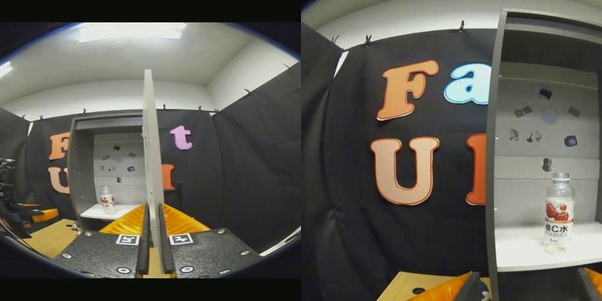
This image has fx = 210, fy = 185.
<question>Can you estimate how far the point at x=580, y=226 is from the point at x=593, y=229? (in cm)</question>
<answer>4.4</answer>
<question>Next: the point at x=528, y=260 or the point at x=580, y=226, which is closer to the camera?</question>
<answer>point at x=528, y=260</answer>
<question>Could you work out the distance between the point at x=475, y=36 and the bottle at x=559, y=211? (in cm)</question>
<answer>102.6</answer>
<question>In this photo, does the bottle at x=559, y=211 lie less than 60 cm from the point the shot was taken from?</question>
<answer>yes</answer>
